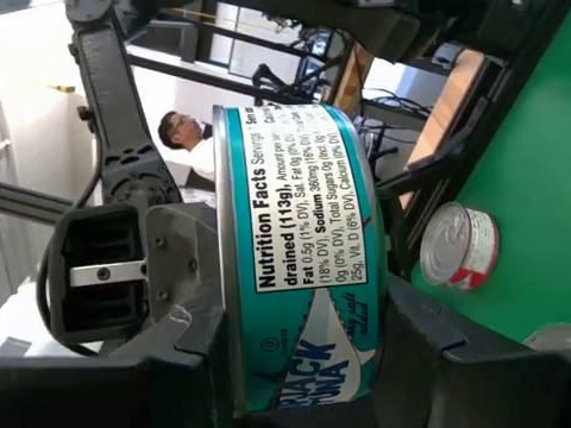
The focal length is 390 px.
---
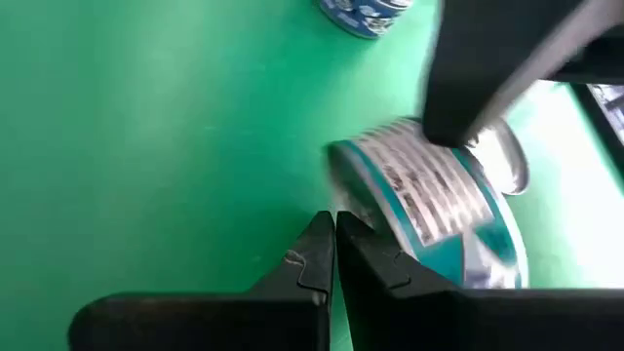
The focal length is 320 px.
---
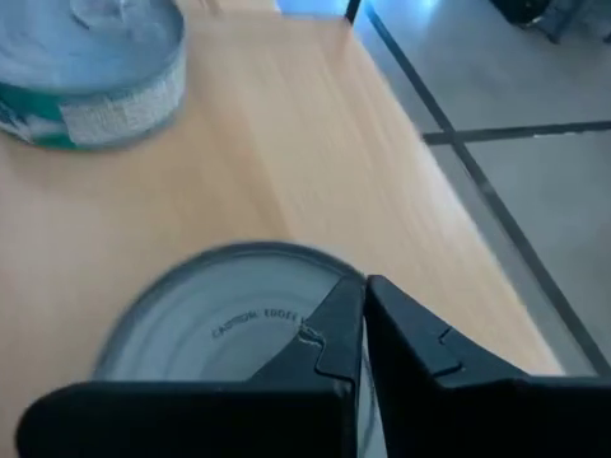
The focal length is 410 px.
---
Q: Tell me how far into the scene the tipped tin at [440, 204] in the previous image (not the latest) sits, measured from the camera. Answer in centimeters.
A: It's about 9.1 centimetres away.
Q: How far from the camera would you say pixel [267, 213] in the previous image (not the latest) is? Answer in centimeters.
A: The depth is 14.8 centimetres.
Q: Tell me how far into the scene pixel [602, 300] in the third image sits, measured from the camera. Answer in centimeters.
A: 143.3 centimetres.
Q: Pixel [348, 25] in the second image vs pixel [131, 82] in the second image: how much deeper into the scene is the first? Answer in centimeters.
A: Around 10.5 centimetres, I think.
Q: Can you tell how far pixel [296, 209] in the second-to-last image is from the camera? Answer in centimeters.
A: The depth is 15.7 centimetres.
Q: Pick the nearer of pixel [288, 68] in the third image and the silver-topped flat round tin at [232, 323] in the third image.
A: The silver-topped flat round tin at [232, 323] in the third image.
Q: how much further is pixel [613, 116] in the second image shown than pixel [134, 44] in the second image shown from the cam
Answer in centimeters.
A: 33.2 centimetres.
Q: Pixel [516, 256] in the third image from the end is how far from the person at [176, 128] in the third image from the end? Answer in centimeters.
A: Close to 206.8 centimetres.
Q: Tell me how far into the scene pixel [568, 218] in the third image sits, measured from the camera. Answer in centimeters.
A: I'd estimate 163.0 centimetres.
